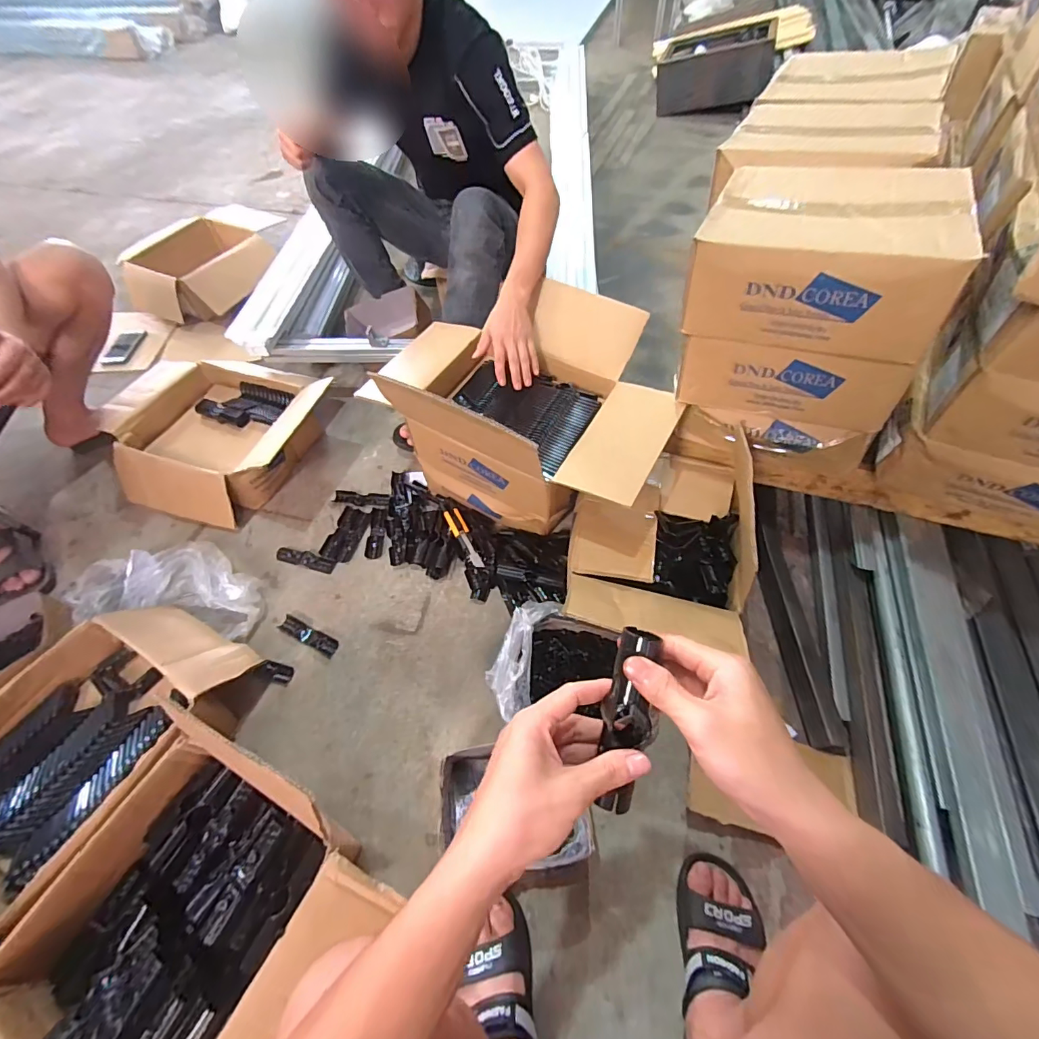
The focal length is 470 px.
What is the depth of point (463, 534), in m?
0.97
